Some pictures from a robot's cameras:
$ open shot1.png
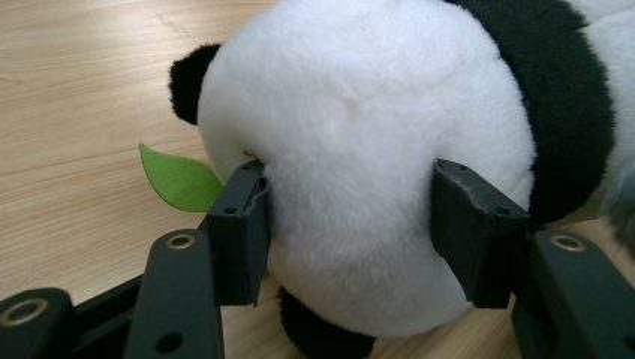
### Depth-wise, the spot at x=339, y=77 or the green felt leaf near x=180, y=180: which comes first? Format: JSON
{"answer": "spot at x=339, y=77"}

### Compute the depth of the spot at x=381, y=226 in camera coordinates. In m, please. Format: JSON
{"answer_m": 0.091}

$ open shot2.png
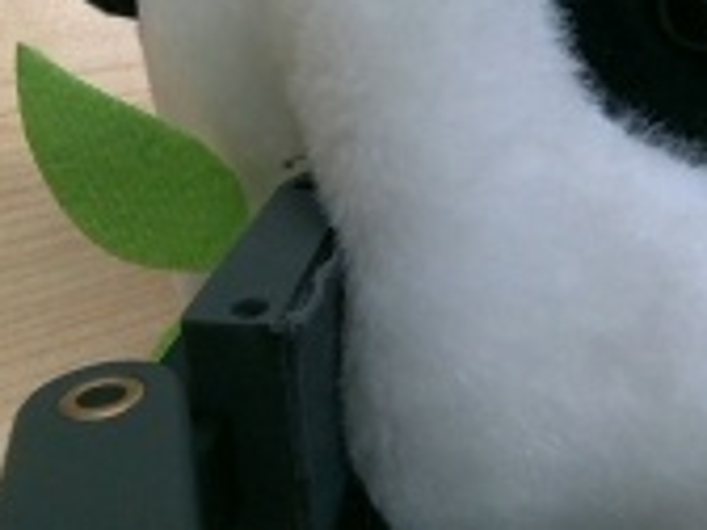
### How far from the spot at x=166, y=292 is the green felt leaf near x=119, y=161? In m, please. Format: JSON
{"answer_m": 0.046}

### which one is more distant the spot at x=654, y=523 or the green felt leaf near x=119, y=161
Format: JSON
{"answer": "green felt leaf near x=119, y=161"}

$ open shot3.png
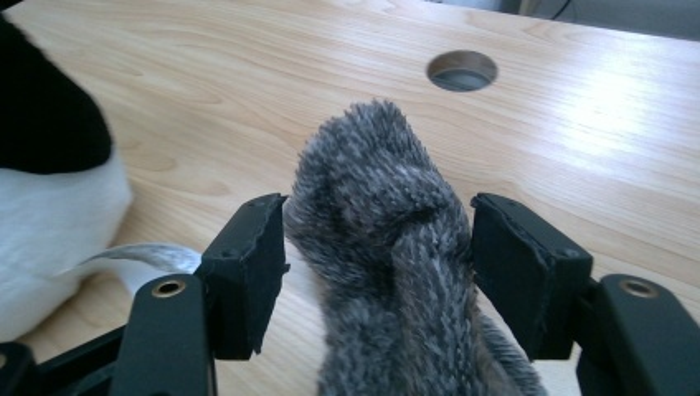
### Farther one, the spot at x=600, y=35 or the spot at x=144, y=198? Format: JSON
{"answer": "spot at x=600, y=35"}

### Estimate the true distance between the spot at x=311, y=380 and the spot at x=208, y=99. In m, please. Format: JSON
{"answer_m": 0.220}

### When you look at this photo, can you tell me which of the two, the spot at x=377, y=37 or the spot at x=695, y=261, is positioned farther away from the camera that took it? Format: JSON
{"answer": "spot at x=377, y=37"}

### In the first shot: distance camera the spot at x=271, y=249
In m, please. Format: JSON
{"answer_m": 0.100}

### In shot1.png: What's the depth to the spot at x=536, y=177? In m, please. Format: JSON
{"answer_m": 0.113}

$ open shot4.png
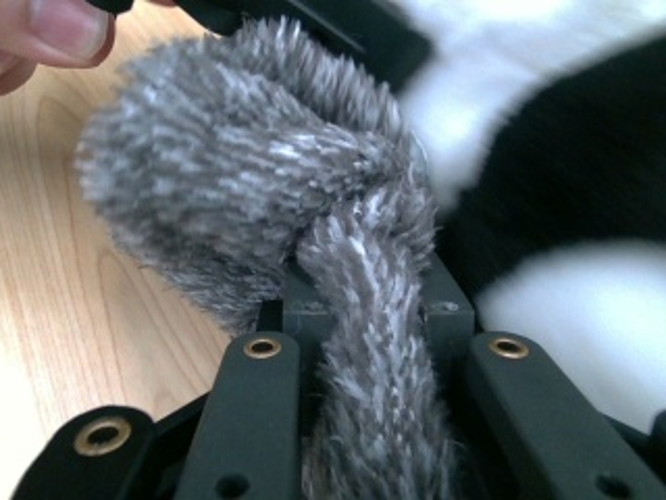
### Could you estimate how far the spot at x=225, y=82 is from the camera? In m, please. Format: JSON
{"answer_m": 0.084}

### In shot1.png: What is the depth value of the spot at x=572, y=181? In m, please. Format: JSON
{"answer_m": 0.115}

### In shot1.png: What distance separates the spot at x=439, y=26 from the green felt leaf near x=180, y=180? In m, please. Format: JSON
{"answer_m": 0.139}

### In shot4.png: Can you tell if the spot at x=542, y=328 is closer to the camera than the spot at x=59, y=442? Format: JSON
{"answer": false}

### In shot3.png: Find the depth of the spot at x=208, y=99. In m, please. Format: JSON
{"answer_m": 0.278}

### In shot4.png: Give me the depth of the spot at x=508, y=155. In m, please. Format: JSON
{"answer_m": 0.096}

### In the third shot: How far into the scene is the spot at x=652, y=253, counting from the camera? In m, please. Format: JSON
{"answer_m": 0.163}

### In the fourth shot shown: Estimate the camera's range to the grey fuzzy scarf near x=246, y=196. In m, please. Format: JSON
{"answer_m": 0.084}

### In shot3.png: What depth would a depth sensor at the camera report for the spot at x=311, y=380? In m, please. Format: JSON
{"answer_m": 0.150}

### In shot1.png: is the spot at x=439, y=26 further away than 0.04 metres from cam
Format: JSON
{"answer": true}

